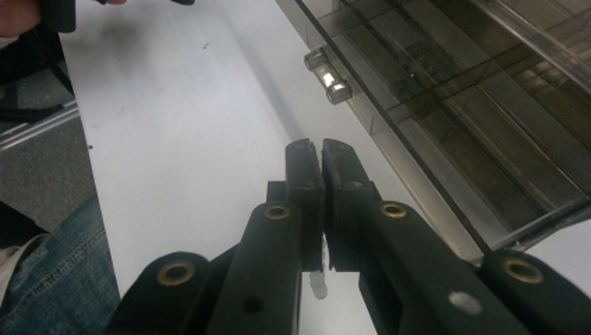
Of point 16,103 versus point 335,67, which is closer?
point 335,67

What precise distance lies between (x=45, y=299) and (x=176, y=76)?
246mm

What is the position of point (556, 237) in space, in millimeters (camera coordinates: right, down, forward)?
(163, 44, 187)

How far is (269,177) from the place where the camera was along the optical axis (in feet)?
0.743

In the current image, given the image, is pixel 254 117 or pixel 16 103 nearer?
pixel 254 117

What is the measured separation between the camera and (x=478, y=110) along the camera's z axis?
0.758 feet

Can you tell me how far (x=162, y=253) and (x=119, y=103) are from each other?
15.0 centimetres

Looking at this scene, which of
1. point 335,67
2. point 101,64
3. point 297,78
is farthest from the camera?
point 101,64

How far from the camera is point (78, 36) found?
32.0cm

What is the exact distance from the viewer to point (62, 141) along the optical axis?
1.104 meters

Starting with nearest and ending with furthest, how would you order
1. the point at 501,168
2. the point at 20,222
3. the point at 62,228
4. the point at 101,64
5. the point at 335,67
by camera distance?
the point at 335,67, the point at 501,168, the point at 101,64, the point at 62,228, the point at 20,222

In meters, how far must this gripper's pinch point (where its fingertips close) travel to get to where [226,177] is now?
0.133

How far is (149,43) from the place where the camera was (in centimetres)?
30.5

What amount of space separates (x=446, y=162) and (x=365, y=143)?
58 millimetres

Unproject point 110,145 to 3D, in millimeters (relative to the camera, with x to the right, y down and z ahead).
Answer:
(-157, -18, 257)

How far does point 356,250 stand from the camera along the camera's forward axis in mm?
82

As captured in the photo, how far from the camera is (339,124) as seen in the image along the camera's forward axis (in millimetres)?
241

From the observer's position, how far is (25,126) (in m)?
1.146

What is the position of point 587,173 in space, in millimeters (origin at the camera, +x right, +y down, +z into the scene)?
(195, 4, 201)

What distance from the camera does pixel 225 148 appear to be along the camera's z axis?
0.242 meters

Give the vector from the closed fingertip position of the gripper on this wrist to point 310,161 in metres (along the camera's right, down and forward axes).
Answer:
(-0.004, -0.008, -0.015)

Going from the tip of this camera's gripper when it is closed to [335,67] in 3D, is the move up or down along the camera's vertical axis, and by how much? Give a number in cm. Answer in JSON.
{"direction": "up", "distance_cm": 5.8}

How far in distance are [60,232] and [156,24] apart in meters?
0.244

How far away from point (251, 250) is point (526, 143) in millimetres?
236

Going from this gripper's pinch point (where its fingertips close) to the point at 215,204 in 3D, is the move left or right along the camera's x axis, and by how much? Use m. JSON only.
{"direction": "left", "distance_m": 0.067}

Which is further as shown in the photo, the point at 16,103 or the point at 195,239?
the point at 16,103

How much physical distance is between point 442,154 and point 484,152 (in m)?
0.029
